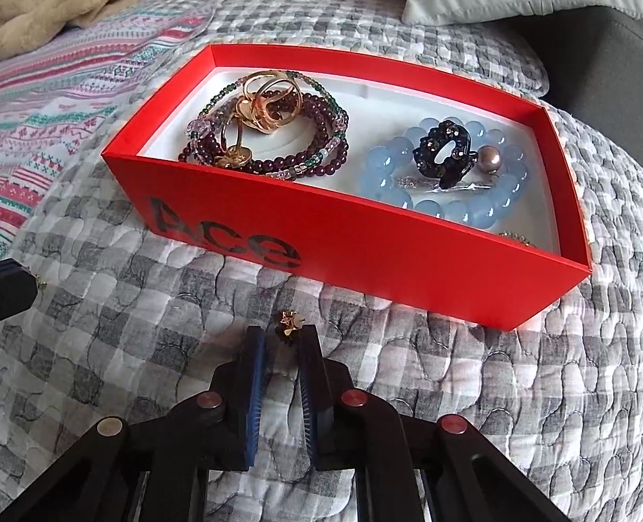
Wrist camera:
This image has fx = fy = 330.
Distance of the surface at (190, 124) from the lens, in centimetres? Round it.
12
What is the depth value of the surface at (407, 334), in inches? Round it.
5
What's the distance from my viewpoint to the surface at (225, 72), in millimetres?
149
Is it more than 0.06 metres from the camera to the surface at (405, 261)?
Yep.
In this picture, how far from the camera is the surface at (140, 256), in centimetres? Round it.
14
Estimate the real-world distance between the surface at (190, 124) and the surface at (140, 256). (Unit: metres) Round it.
0.07
